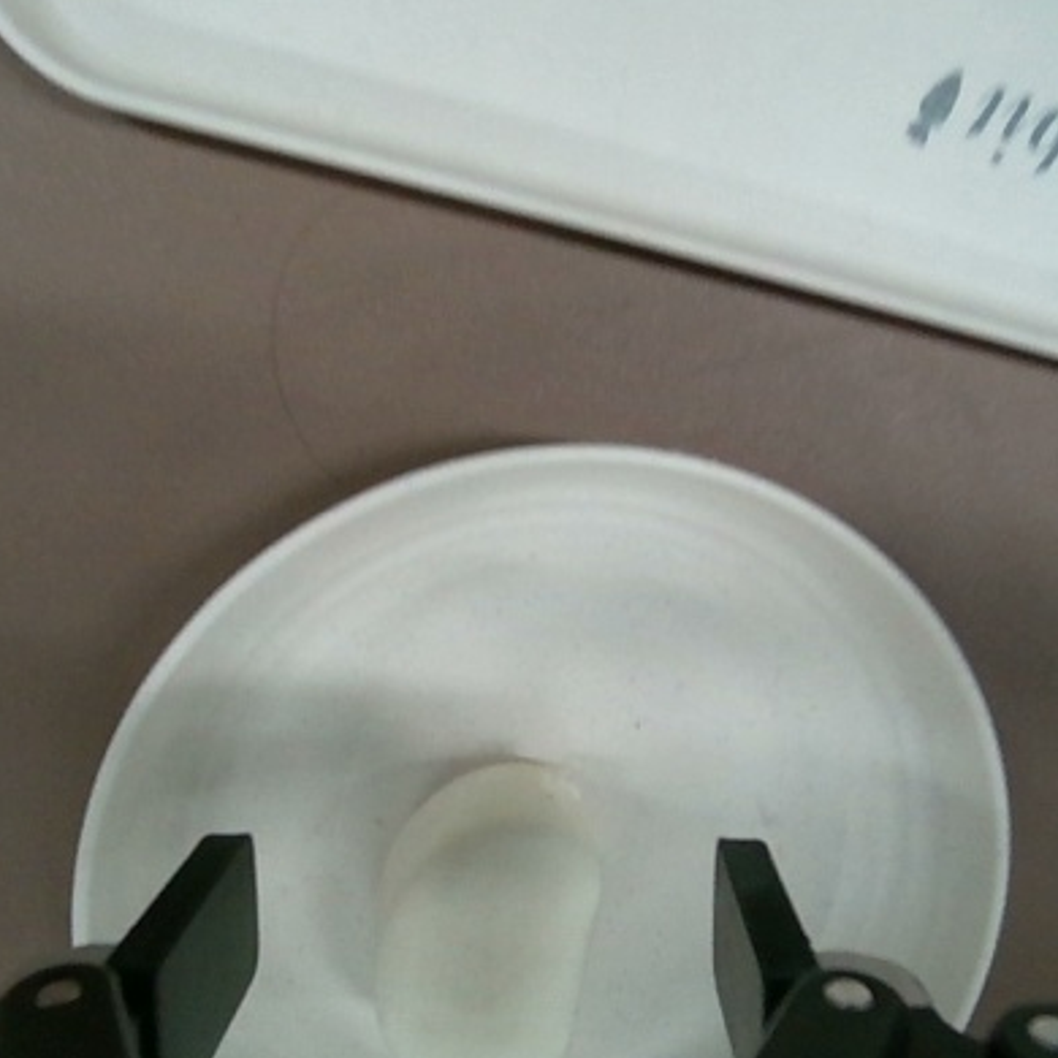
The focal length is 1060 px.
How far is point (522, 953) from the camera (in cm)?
19.3
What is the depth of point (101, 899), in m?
0.197
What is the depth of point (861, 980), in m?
0.113
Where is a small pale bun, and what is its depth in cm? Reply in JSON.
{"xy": [486, 937], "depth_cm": 19.3}
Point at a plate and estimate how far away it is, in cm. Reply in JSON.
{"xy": [812, 649], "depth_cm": 22.3}
